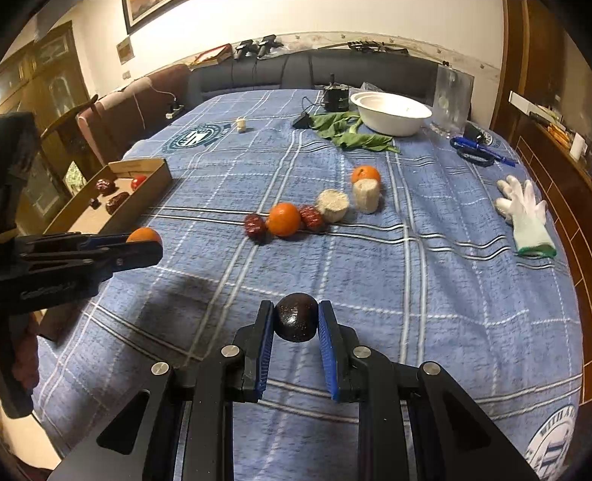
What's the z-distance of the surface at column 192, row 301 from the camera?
0.178 metres.
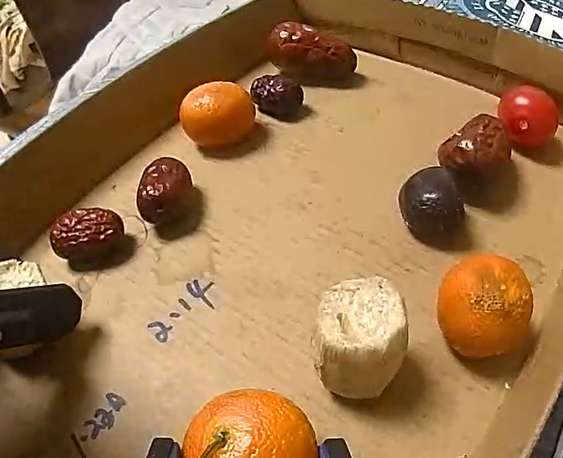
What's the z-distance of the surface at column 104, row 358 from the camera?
0.154 metres.
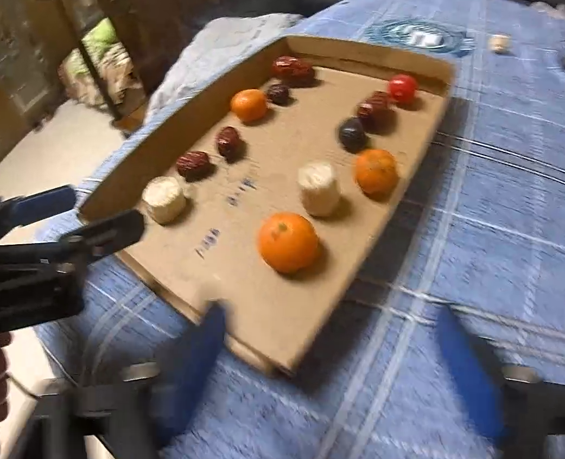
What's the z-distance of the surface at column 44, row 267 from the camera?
0.108 metres.
